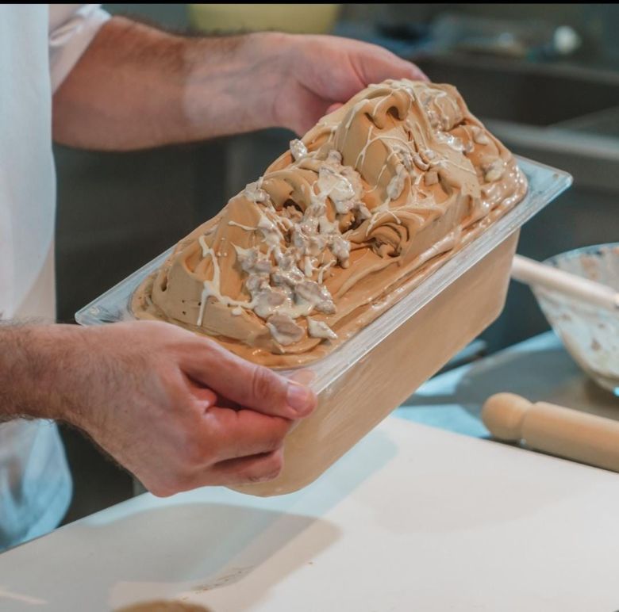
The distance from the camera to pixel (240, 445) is 94.7 cm.
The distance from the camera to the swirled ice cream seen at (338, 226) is 110.4 cm.
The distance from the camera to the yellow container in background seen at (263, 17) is 211.9 cm.
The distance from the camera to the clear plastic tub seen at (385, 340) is 107.9 cm.
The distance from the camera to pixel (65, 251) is 197.4 cm.
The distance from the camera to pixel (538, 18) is 255.2 cm.
